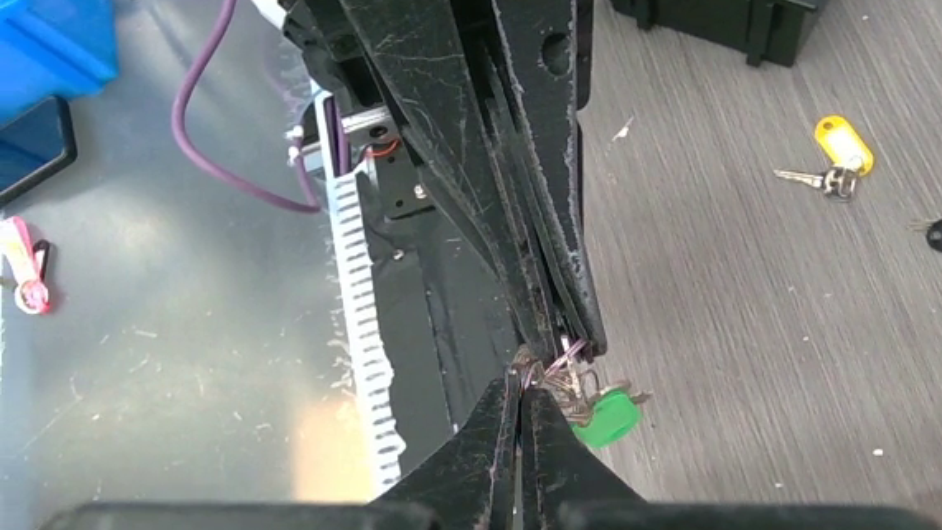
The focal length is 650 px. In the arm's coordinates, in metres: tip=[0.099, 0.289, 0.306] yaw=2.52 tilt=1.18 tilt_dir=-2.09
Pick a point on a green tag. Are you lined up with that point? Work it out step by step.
Green tag: at (617, 413)
Where the gripper would land if it went straight down: (633, 474)
Error right in the image ≈ 0.018 m, after correcting for the viewing angle (in raw pixels, the point is left of the landing spot)
Error up in the image ≈ 0.003 m
Image right, in the arm's axes = (cos(yaw), sin(yaw)) = (cos(2.52), sin(2.52)) = (-0.813, 0.582)
Image up, in the arm's axes = (-sin(yaw), cos(yaw)) = (-0.582, -0.813)
Move = error right · image right + error up · image up = 0.018 · (-0.813, 0.582) + 0.003 · (-0.582, -0.813) = (-0.016, 0.008) m
New position = tip + move = (0.099, 0.289) + (-0.016, 0.008) = (0.083, 0.297) m
Distance to move = √((-0.016)² + 0.008²) = 0.018 m
Lined up (within 0.02 m)? 0.018 < 0.02, so yes
